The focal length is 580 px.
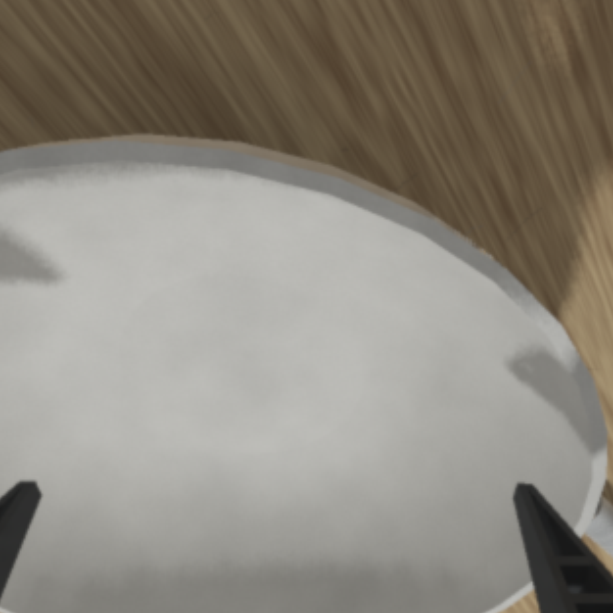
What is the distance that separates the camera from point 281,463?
205 mm

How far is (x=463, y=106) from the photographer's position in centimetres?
13.2

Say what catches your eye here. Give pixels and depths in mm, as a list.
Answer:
- bowl [194, 396]: 188 mm

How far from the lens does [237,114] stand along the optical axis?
138 mm

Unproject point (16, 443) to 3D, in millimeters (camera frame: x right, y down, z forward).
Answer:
(-89, 43, 182)

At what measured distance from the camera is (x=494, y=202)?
145mm

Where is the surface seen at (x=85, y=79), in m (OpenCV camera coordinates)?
(-0.049, -0.050, 0.136)

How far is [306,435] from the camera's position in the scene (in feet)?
0.644

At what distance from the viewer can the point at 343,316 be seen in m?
0.165

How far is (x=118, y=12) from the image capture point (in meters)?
0.127

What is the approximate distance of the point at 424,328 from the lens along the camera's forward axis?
15.6 centimetres
